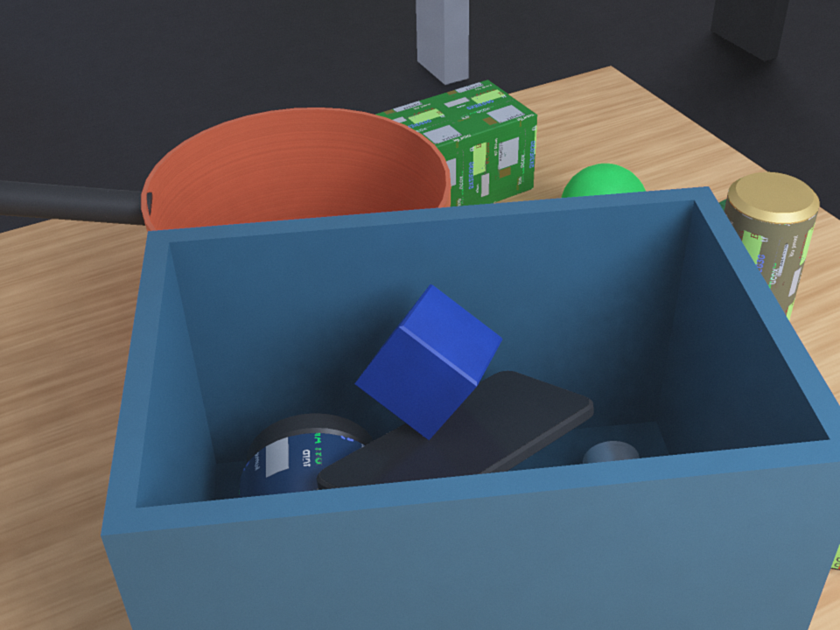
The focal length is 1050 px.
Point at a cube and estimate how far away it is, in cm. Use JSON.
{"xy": [430, 362], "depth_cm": 51.4}
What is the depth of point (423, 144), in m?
0.723
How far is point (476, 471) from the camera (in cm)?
50.6
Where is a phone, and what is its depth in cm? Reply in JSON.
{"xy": [469, 436], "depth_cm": 53.7}
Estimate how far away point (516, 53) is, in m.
2.658
